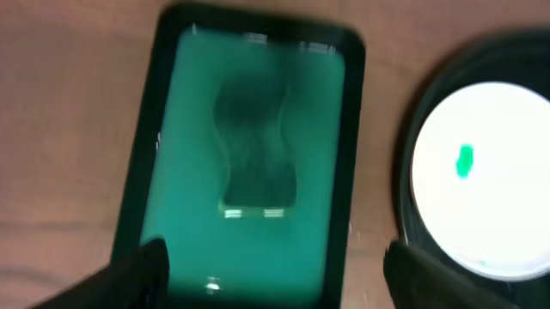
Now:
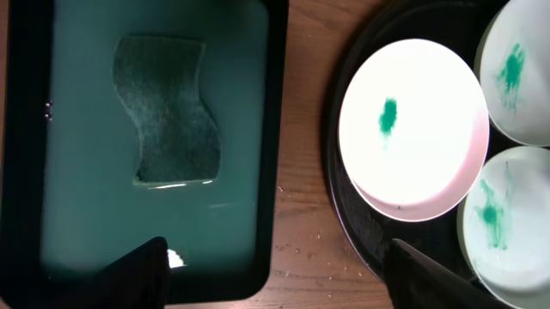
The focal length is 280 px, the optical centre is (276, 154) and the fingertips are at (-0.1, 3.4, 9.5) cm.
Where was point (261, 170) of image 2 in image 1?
[334, 204]
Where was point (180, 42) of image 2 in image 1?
[269, 85]
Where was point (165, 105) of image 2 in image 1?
[252, 139]
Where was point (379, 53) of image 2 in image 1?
[455, 95]
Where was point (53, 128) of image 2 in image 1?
[160, 155]
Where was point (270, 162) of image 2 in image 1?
[343, 197]
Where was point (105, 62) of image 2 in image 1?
[207, 101]
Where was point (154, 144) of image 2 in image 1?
[239, 174]
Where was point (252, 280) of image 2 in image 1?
out of view
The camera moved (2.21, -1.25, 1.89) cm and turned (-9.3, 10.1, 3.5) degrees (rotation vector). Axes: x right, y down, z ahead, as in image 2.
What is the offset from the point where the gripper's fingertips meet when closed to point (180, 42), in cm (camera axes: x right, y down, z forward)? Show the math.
Match in image 1: (269, 85)
Lens distortion: small
Corrected for the turn = (269, 85) rotated by (9.3, -10.1, -3.5) degrees = (211, 34)
Disparity in x = 211 - 180 = 31 px
Pixels from centre = 211 - 276 = -65 px
Depth = (focal length * move right - pixels from centre * move ahead) / disparity = (280 * 2.21 - (-65) * 1.89) / 31 = (618.8 - (-122.85)) / 31 = 741.65 / 31 = 23.9 cm
Right of the camera = (x - centre x) * depth / focal length = (180 - 276) * 23.9 / 280 = -8.2 cm
Down from the camera = (y - centre y) * depth / focal length = (42 - 154) * 23.9 / 280 = -9.6 cm
Offset = (right, down, depth) - fingertips = (-8.2, -9.6, 23.9) - (-0.1, 3.4, 9.5) = (-8.1, -13.0, 14.4) cm
Would closing now pinch that exact spot? no
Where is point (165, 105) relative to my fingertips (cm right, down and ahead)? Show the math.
Match in image 1: (252, 139)
Lens distortion: small
Corrected for the turn = (252, 139) rotated by (9.3, -10.1, -3.5) degrees = (197, 94)
Disparity in x = 197 - 165 = 32 px
Pixels from centre = 197 - 276 = -79 px
Depth = (focal length * move right - pixels from centre * move ahead) / disparity = (280 * 2.21 - (-79) * 1.89) / 32 = (618.8 - (-149.31)) / 32 = 768.11 / 32 = 24.0 cm
Right of the camera = (x - centre x) * depth / focal length = (165 - 276) * 24.0 / 280 = -9.5 cm
Down from the camera = (y - centre y) * depth / focal length = (105 - 154) * 24.0 / 280 = -4.2 cm
Offset = (right, down, depth) - fingertips = (-9.5, -4.2, 24.0) - (-0.1, 3.4, 9.5) = (-9.4, -7.6, 14.5) cm
Would closing now pinch that exact spot? no
